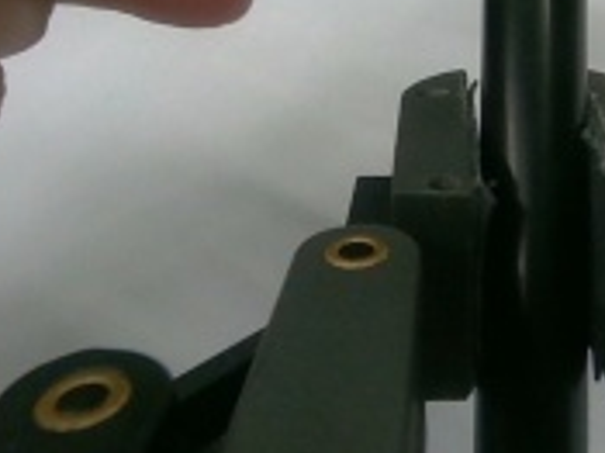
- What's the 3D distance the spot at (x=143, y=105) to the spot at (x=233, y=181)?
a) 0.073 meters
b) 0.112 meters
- a) 0.073 meters
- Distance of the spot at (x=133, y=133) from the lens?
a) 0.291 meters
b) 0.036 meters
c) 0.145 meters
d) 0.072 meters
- a) 0.291 meters
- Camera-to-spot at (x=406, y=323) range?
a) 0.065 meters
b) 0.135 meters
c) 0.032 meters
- a) 0.065 meters
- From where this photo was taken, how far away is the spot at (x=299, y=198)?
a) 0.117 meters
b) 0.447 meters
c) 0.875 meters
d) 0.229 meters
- d) 0.229 meters
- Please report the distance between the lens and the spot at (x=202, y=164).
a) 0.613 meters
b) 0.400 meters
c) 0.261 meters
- c) 0.261 meters
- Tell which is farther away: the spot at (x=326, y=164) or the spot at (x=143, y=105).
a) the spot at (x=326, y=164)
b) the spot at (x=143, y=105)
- b) the spot at (x=143, y=105)
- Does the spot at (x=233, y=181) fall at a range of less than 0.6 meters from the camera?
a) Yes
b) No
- a) Yes
